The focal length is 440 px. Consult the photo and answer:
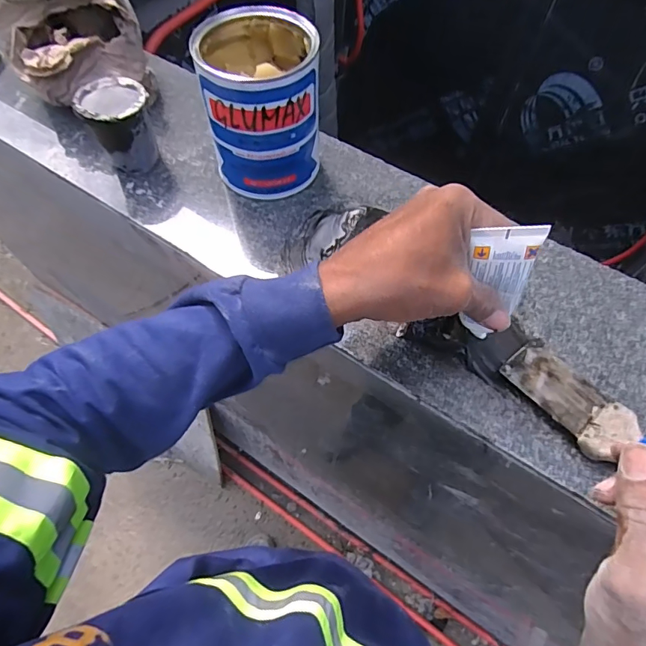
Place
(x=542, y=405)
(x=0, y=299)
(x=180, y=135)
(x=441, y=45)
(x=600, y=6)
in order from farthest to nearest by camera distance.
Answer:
(x=0, y=299) → (x=441, y=45) → (x=600, y=6) → (x=180, y=135) → (x=542, y=405)

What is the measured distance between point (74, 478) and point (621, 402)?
0.387 m

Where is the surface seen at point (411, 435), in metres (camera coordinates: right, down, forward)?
(0.282, 0.358, 1.413)

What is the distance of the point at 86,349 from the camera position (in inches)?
11.64

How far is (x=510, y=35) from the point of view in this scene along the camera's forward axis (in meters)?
1.404

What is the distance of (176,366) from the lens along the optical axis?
0.284 metres

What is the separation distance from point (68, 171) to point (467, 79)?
1.574 m

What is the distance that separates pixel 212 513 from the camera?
139.5 centimetres

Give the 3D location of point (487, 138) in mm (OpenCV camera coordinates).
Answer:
(625, -698, 1689)

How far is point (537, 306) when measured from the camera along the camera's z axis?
0.379 meters

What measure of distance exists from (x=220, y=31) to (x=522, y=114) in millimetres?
1467

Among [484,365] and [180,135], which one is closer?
[484,365]

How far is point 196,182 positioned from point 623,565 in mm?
446

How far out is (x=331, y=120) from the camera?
4.409 feet

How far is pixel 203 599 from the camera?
30.9 cm

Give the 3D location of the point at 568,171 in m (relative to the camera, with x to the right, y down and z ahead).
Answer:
(0.865, -0.532, 1.567)

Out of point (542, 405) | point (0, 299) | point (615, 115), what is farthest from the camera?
point (0, 299)

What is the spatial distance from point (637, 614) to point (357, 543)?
4.072 feet

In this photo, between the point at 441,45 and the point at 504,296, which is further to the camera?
the point at 441,45

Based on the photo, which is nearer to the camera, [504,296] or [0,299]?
[504,296]

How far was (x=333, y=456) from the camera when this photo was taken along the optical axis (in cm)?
146.2

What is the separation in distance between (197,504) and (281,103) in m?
1.339

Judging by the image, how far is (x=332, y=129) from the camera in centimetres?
136.6
